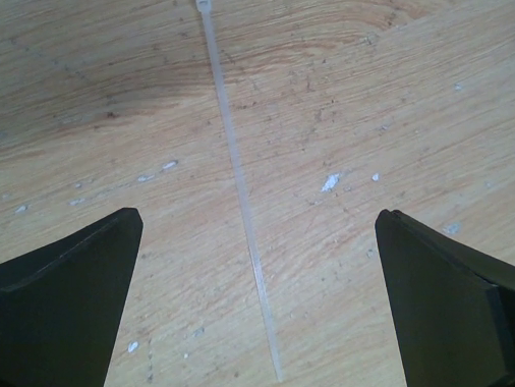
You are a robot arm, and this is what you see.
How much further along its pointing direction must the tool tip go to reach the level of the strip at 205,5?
Around 13.1 cm.
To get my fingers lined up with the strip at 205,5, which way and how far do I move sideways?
Left: 2.2 cm.
